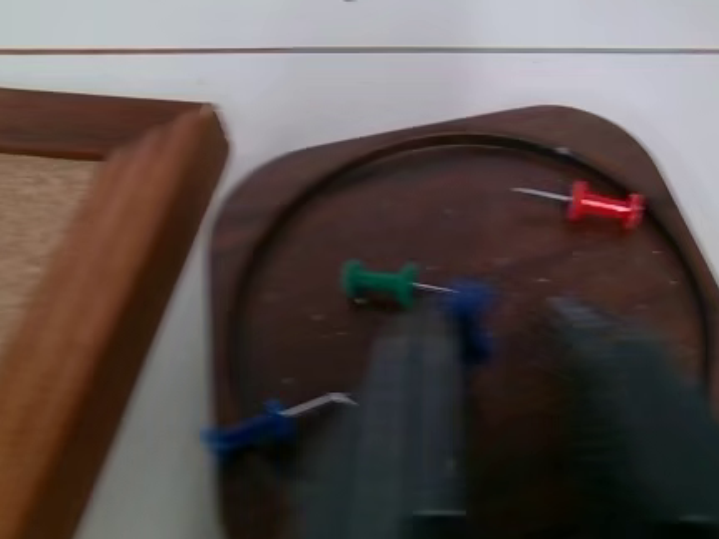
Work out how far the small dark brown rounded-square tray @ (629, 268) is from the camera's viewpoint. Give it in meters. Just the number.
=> 0.122
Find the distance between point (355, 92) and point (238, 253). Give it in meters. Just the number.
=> 0.058
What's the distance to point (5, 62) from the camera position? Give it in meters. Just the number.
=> 0.177
